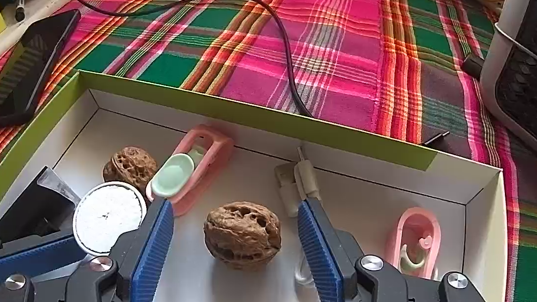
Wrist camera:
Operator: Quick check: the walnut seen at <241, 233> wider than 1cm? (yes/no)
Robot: Yes
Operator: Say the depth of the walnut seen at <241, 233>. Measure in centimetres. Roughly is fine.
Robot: 11cm
